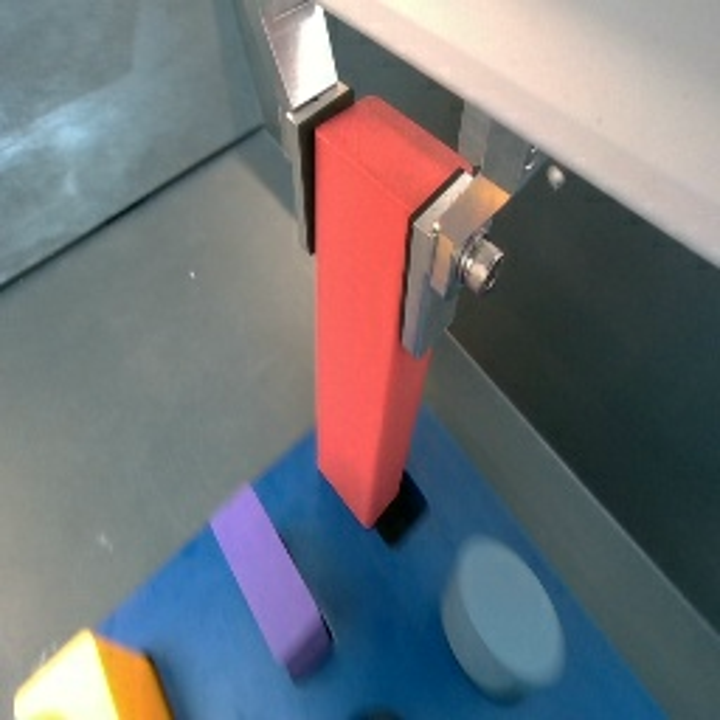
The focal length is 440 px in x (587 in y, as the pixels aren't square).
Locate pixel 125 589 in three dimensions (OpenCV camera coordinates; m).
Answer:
(-0.140, 0.107, 0.269)

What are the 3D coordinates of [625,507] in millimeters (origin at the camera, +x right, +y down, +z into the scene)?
(170, 69, 270)

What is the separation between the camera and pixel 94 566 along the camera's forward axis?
27.6 cm

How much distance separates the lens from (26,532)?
286 millimetres

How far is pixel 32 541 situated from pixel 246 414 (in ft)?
0.487

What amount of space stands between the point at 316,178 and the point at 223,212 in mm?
303

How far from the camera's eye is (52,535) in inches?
11.20

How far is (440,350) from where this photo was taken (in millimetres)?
338

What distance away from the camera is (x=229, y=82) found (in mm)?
446

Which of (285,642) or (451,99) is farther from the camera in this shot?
(451,99)

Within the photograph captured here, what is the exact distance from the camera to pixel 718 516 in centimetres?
23.3

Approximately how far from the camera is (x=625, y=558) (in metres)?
0.268

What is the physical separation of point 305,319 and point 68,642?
22.1 centimetres

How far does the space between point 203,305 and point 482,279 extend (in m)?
0.303

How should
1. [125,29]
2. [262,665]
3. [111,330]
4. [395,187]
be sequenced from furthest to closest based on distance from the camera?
[125,29] > [111,330] > [262,665] > [395,187]

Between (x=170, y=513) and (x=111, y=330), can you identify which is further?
(x=111, y=330)

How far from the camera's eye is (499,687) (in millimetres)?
175

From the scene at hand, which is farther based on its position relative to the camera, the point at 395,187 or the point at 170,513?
the point at 170,513

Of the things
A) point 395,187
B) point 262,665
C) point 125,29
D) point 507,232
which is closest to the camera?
point 395,187

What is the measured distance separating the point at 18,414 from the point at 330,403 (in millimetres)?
274

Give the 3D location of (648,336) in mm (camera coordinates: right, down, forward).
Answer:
(160, -10, 235)

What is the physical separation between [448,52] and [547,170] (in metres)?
0.200

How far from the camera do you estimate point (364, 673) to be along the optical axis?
0.203 meters
